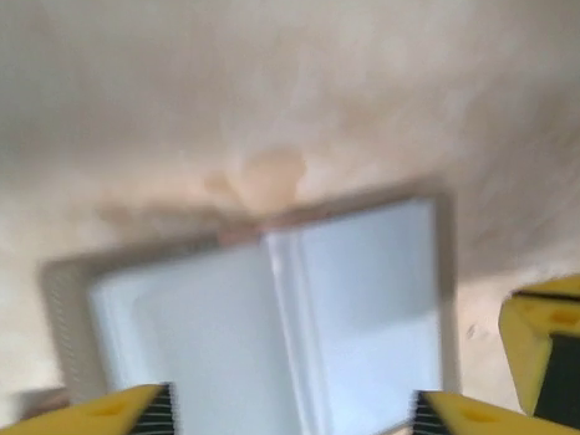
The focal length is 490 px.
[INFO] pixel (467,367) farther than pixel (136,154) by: 68 mm.
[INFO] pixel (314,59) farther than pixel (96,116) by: 27 mm.
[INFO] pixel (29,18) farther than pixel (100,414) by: 69 mm.
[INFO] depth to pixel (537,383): 157 mm.
